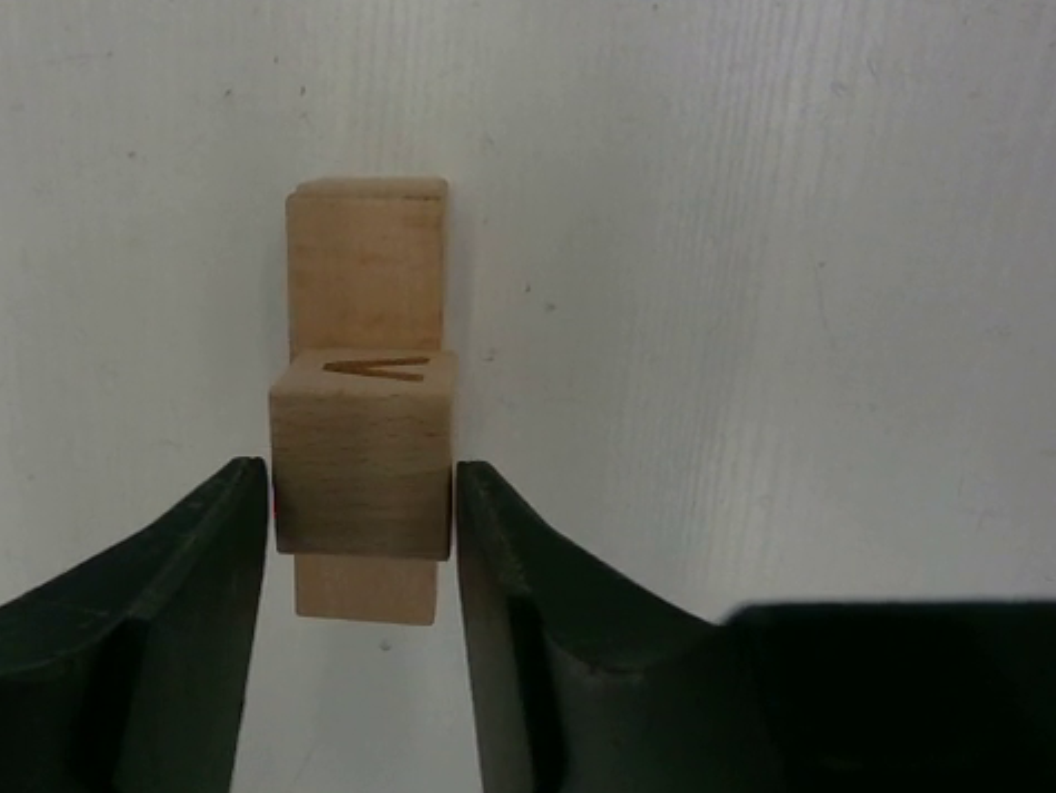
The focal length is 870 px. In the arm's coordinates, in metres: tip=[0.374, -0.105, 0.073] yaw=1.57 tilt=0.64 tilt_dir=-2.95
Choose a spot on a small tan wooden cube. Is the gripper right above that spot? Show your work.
Small tan wooden cube: at (359, 419)
Going straight down, the gripper lands at: (354, 526)
Offset right in the picture ~ 0.001 m
Offset up in the picture ~ 0.019 m
Picture right, in the arm's axes = (cos(yaw), sin(yaw)) = (cos(1.57), sin(1.57)) = (0.001, 1.000)
Picture up, in the arm's axes = (-sin(yaw), cos(yaw)) = (-1.000, 0.001)
Move = offset right * picture right + offset up * picture up = 0.001 * (0.001, 1.000) + 0.019 * (-1.000, 0.001) = (-0.019, 0.001) m
New position = tip + move = (0.374, -0.105) + (-0.019, 0.001) = (0.355, -0.104) m
Length of the move = sqrt((-0.019)**2 + 0.001**2) = 0.019 m
Lined up (within 0.02 m)? 0.019 < 0.02, so yes
